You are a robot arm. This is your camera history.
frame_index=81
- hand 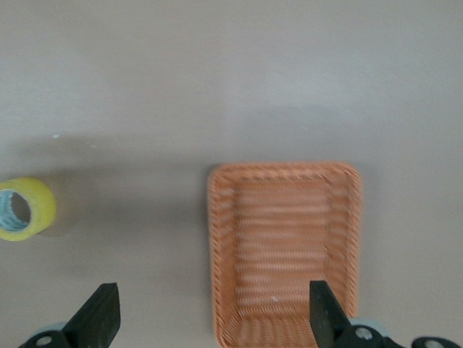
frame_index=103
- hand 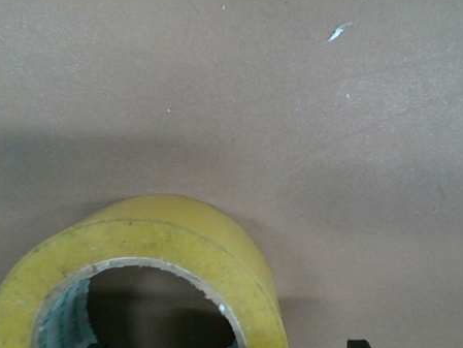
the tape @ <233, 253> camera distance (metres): 0.13
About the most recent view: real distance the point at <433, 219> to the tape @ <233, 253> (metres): 0.10
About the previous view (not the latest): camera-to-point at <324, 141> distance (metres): 0.57
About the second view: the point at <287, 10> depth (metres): 0.16
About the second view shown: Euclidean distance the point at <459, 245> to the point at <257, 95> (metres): 0.11
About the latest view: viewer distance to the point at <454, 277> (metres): 0.18
